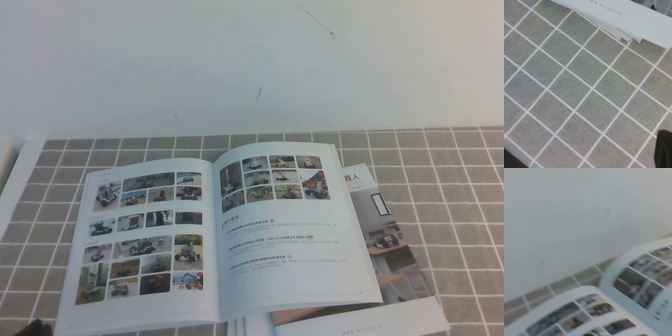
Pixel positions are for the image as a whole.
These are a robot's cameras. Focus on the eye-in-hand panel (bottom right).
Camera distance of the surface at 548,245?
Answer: 58.2 centimetres.
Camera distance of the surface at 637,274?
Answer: 53.3 centimetres.
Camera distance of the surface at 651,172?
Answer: 61.7 centimetres.
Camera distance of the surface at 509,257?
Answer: 55.4 centimetres.
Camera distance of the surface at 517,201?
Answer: 52.0 centimetres.
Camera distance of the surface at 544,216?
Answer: 55.5 centimetres.
